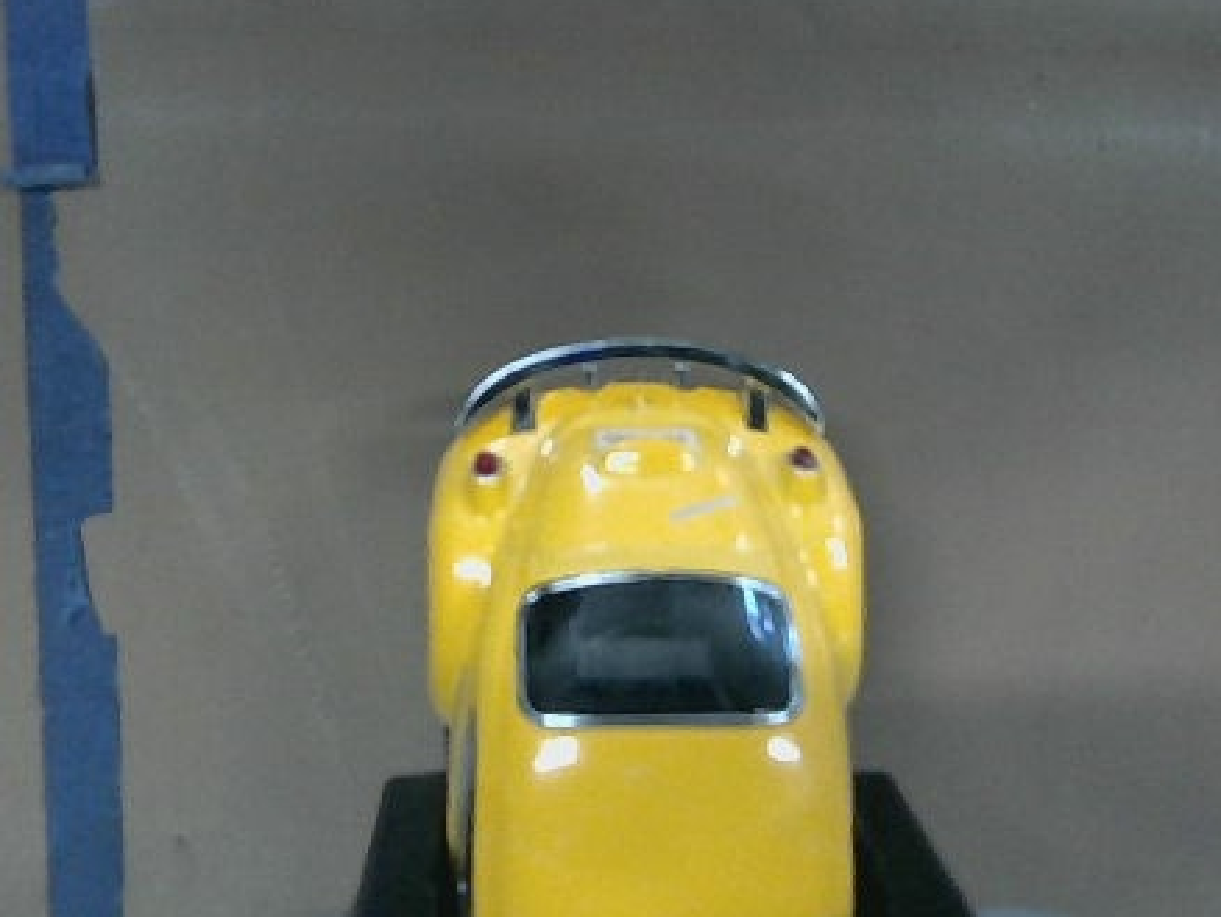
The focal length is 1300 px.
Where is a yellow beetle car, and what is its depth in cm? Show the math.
Location: (650, 544)
Edge pixels: (433, 696), (848, 696)
Apparent size = 848 - 433 = 415 px
Real size ≈ 4.3 cm
Depth = focal length * real size / apparent size = 1300 * 4.3 / 415 = 13.5 cm
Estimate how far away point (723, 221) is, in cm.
15.7
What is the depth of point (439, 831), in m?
0.142
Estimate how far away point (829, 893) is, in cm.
12.0
